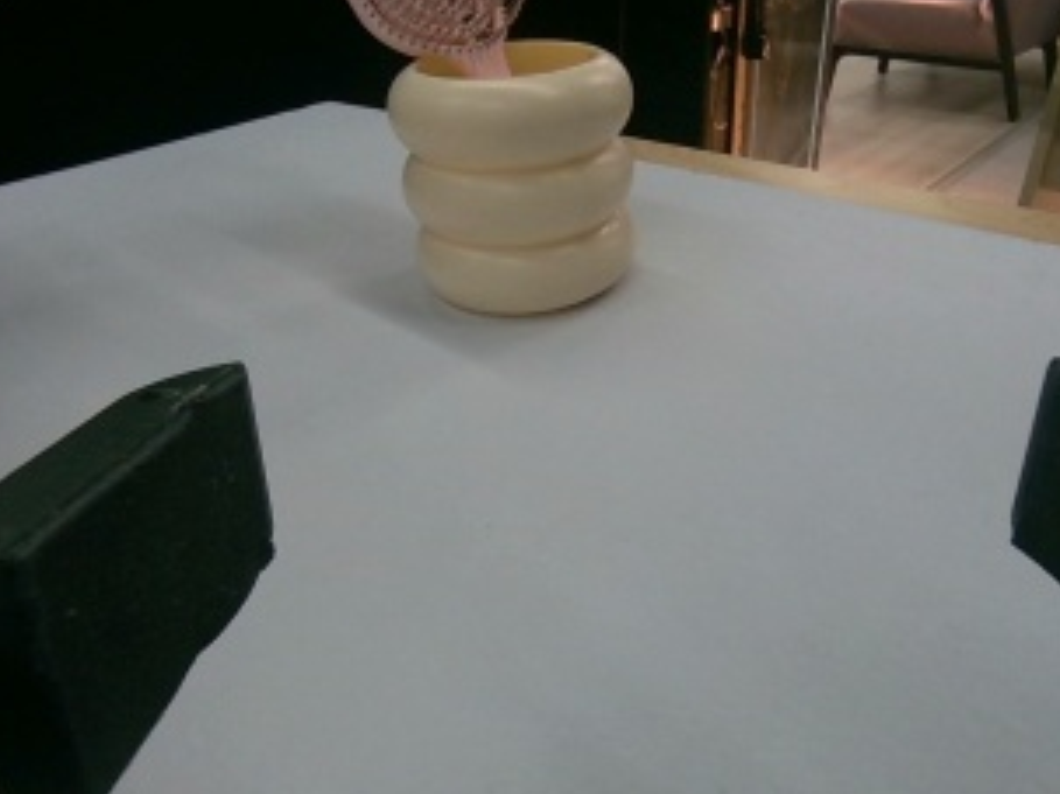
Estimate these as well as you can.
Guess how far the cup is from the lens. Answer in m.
0.302 m
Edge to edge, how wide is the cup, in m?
0.097 m
